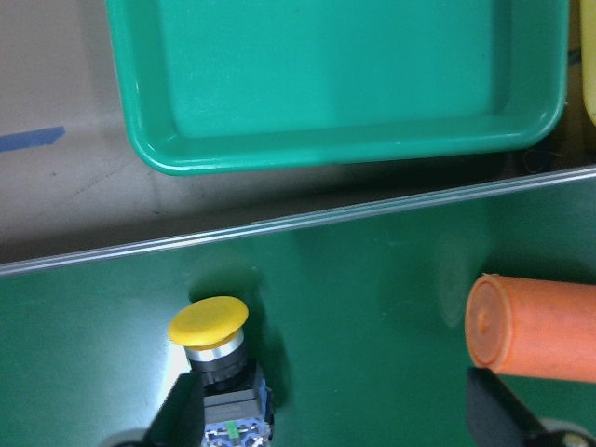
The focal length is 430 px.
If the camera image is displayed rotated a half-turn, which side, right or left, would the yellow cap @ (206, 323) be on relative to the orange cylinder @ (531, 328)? right
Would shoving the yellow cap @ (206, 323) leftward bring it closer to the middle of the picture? no
